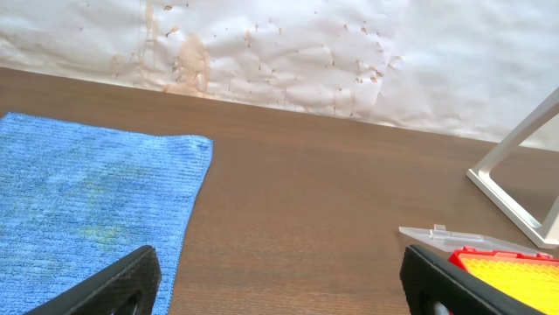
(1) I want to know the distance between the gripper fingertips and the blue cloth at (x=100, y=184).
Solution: about 30.7 centimetres
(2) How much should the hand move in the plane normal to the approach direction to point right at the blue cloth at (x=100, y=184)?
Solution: left 21.5 centimetres and down 9.9 centimetres
